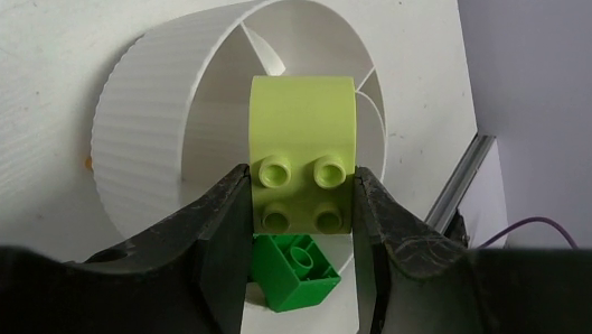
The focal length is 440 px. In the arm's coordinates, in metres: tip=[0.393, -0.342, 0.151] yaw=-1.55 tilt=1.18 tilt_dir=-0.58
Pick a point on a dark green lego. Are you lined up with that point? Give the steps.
Dark green lego: at (297, 277)
Where the gripper would land, going straight down: (107, 157)
Gap right in the image ≈ 0.027 m
Gap up in the image ≈ -0.048 m
Image right, in the arm's axes = (cos(yaw), sin(yaw)) = (cos(-1.55), sin(-1.55)) = (0.021, -1.000)
Image up, in the arm's axes = (-sin(yaw), cos(yaw)) = (1.000, 0.021)
Move = gap right × image right + gap up × image up = 0.027 × (0.021, -1.000) + (-0.048) × (1.000, 0.021) = (-0.047, -0.028) m
Target = tip + move = (0.393, -0.342) + (-0.047, -0.028) = (0.346, -0.370) m
Length of the move = √((-0.047)² + (-0.028)²) = 0.055 m
Lined up (within 0.02 m)? 0.055 ≥ 0.02, so no
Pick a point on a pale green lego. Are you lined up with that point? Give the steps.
Pale green lego: at (301, 120)
Where the gripper would land, going straight down: (107, 157)
Gap right in the image ≈ -0.015 m (as if seen from straight overhead; perspective puts the point's pixel right of the landing spot)
Gap up in the image ≈ 0.018 m
Image right, in the arm's axes = (cos(yaw), sin(yaw)) = (cos(-1.55), sin(-1.55)) = (0.021, -1.000)
Image up, in the arm's axes = (-sin(yaw), cos(yaw)) = (1.000, 0.021)
Move = gap right × image right + gap up × image up = -0.015 × (0.021, -1.000) + 0.018 × (1.000, 0.021) = (0.018, 0.015) m
Target = tip + move = (0.393, -0.342) + (0.018, 0.015) = (0.411, -0.327) m
Length of the move = √(0.018² + 0.015²) = 0.023 m
Lined up (within 0.02 m)? 0.023 ≥ 0.02, so no
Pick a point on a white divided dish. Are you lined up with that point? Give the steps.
White divided dish: at (169, 131)
Where the gripper would land, going straight down: (107, 157)
Gap right in the image ≈ -0.020 m (as if seen from straight overhead; perspective puts the point's pixel right of the landing spot)
Gap up in the image ≈ 0.014 m
Image right, in the arm's axes = (cos(yaw), sin(yaw)) = (cos(-1.55), sin(-1.55)) = (0.021, -1.000)
Image up, in the arm's axes = (-sin(yaw), cos(yaw)) = (1.000, 0.021)
Move = gap right × image right + gap up × image up = -0.020 × (0.021, -1.000) + 0.014 × (1.000, 0.021) = (0.014, 0.020) m
Target = tip + move = (0.393, -0.342) + (0.014, 0.020) = (0.407, -0.322) m
Length of the move = √(0.014² + 0.020²) = 0.024 m
Lined up (within 0.02 m)? 0.024 ≥ 0.02, so no
